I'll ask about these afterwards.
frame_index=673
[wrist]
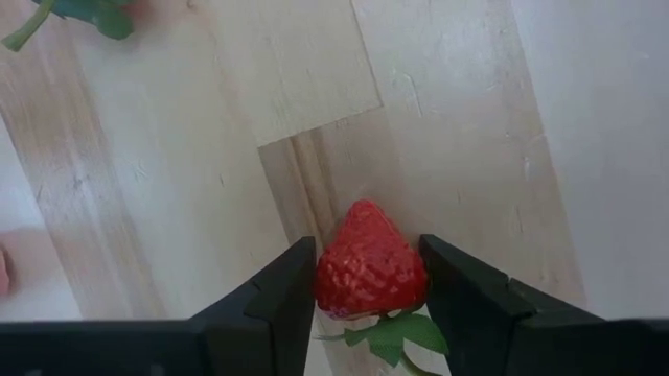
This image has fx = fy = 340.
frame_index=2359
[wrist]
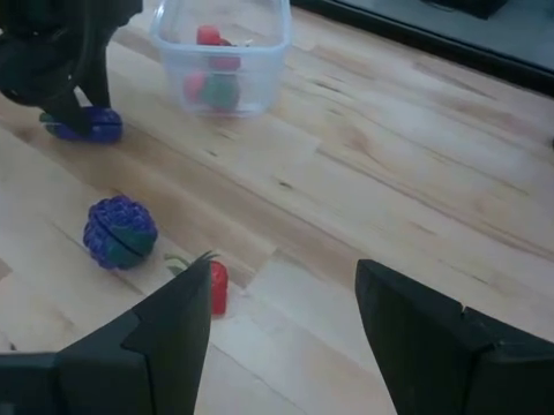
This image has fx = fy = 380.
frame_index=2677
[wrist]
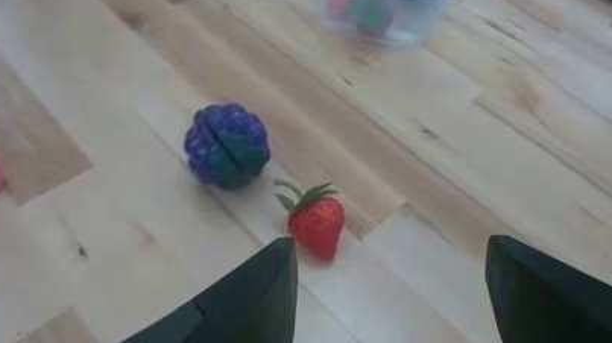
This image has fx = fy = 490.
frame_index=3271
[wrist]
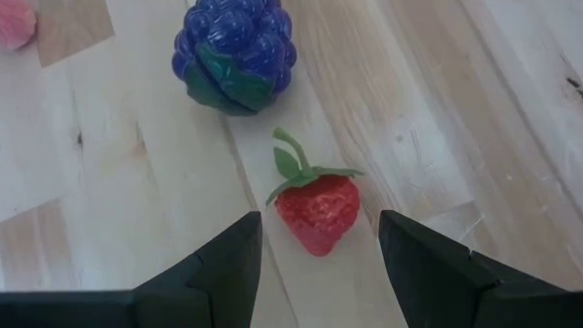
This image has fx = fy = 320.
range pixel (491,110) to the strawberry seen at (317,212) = 92 mm
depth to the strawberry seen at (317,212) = 115 mm
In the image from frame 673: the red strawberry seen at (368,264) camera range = 93 mm
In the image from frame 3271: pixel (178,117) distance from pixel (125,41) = 56 mm
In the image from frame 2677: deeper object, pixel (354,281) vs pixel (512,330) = pixel (354,281)
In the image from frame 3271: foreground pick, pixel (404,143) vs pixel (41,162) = pixel (404,143)
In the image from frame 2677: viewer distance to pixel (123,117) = 343 mm
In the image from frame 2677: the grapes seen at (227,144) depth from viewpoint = 278 mm
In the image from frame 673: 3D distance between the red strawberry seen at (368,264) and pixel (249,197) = 51 mm
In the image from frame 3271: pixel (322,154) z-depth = 147 mm
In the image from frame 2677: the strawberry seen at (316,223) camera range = 270 mm
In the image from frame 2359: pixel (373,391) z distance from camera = 245 mm
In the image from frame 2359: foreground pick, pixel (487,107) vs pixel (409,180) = pixel (409,180)
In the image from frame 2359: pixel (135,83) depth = 409 mm
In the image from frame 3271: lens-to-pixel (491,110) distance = 141 mm
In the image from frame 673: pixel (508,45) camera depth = 106 mm
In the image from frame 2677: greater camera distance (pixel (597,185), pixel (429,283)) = pixel (597,185)
